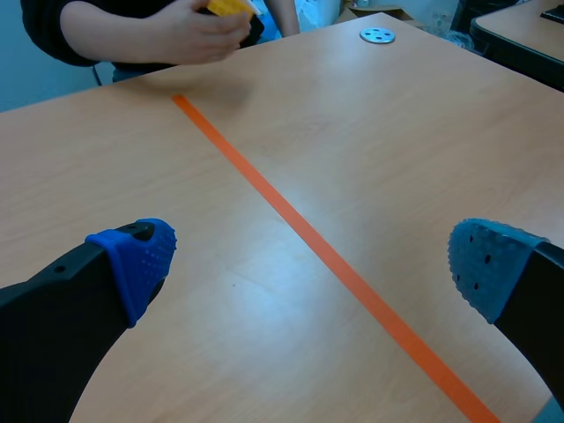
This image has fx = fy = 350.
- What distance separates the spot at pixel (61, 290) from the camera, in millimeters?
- Approximately 71 millimeters.
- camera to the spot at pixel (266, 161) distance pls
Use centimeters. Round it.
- Approximately 46 centimeters.
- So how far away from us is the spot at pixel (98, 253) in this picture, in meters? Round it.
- Approximately 0.08 meters.
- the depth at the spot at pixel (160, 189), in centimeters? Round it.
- Approximately 42 centimeters.
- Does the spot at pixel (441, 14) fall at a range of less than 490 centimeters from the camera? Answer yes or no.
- Yes.
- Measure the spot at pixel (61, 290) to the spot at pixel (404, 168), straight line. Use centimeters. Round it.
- Approximately 45 centimeters.
